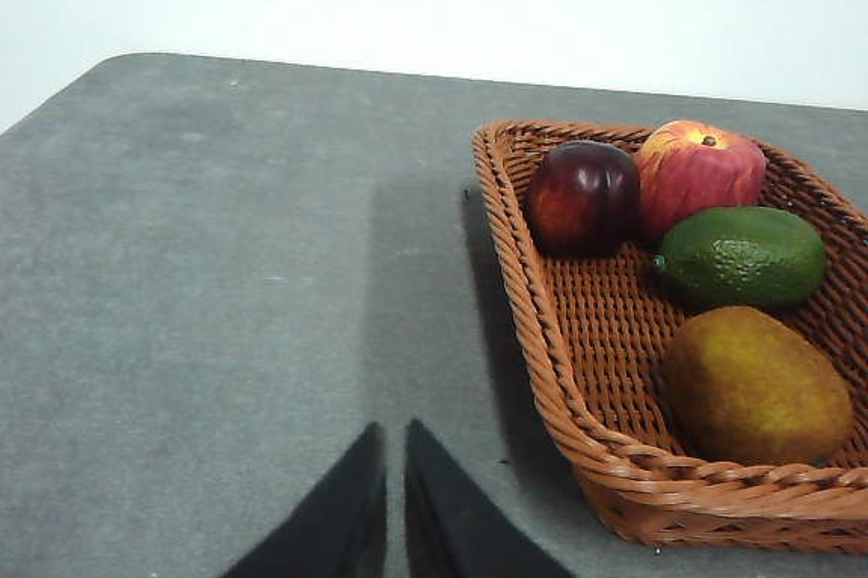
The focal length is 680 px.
The camera is separated from the wicker basket at [581, 352] by 322 mm.
The camera is separated from the brownish fruit at [757, 385] by 248 mm.
With the gripper as reference, the brownish fruit at [757, 385] sits to the right.
Compared with the jaws, the wicker basket at [581, 352] is off to the right.
